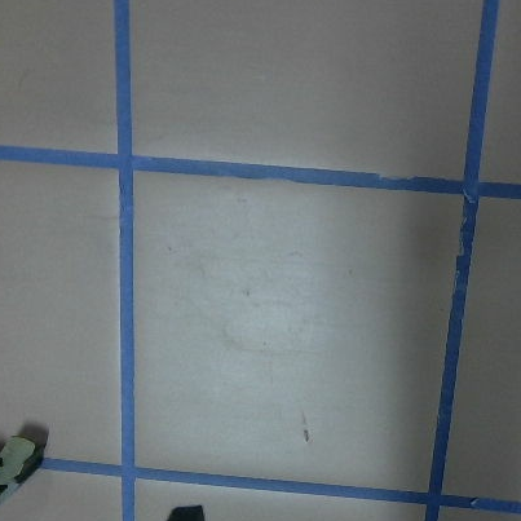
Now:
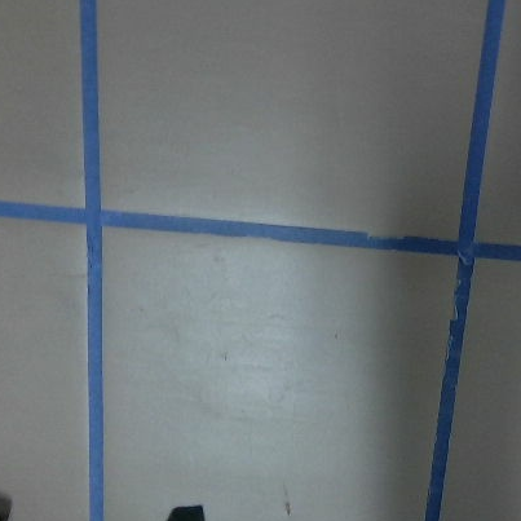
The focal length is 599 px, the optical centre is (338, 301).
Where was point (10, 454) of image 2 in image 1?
[49, 387]
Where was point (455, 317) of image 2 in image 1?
[462, 252]
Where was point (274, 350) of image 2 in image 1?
[293, 286]
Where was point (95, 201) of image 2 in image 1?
[126, 147]
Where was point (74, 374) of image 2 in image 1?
[107, 310]
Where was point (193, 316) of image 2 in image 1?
[217, 254]
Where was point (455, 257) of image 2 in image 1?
[461, 196]
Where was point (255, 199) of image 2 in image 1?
[275, 143]
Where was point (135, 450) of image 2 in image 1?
[164, 382]
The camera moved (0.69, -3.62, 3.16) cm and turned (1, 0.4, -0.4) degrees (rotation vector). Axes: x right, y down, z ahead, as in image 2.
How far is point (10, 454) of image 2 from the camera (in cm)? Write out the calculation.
In image 1: (49, 387)
Lens distortion: small
Without the rotation = (49, 387) rotated by (-1, -0.4, 0.4) degrees = (42, 396)
Shift in y = 396 − 454 = -58 px
Pixels from centre = 396 − 301 = 95 px
Depth = (focal length × move down − pixels from centre × move ahead) ÷ shift = (599 × (-3.62) − 95 × 3.16) ÷ (-58) = (-2168.38 − 300.2) ÷ (-58) = -2468.58 ÷ (-58) = 42.6 cm
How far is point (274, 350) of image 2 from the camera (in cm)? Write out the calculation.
In image 1: (293, 286)
Lens distortion: small
Without the rotation = (293, 286) rotated by (-1, -0.4, 0.4) degrees = (289, 296)
Shift in y = 296 − 350 = -54 px
Pixels from centre = 296 − 301 = -5 px
Depth = (focal length × move down − pixels from centre × move ahead) ÷ shift = (599 × (-3.62) − (-5) × 3.16) ÷ (-54) = (-2168.38 − (-15.8)) ÷ (-54) = -2152.58 ÷ (-54) = 39.9 cm
